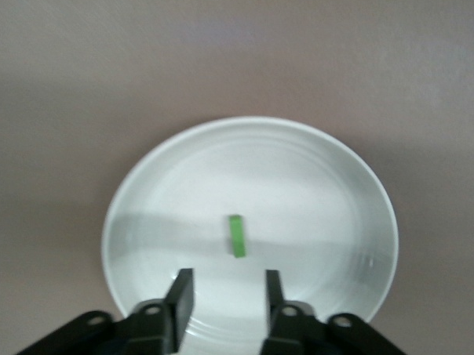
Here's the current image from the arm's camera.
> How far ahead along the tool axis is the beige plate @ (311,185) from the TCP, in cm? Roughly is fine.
~5 cm.
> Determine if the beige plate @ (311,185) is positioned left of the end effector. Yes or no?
No.
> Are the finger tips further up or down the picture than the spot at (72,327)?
Up.
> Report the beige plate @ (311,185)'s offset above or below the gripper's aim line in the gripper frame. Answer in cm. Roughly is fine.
Up: 5 cm.
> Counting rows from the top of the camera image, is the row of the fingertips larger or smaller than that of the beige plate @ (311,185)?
Larger.
